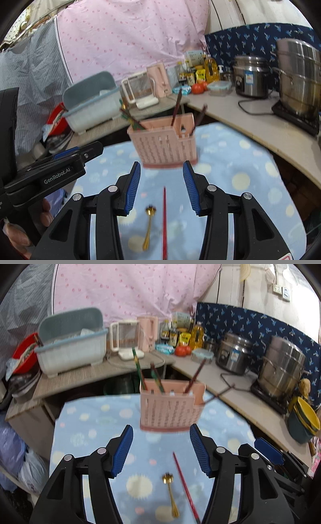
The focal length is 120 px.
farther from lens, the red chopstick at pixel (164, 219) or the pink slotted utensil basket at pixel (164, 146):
pink slotted utensil basket
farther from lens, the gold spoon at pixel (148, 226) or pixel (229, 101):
pixel (229, 101)
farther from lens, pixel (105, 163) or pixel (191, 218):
pixel (105, 163)
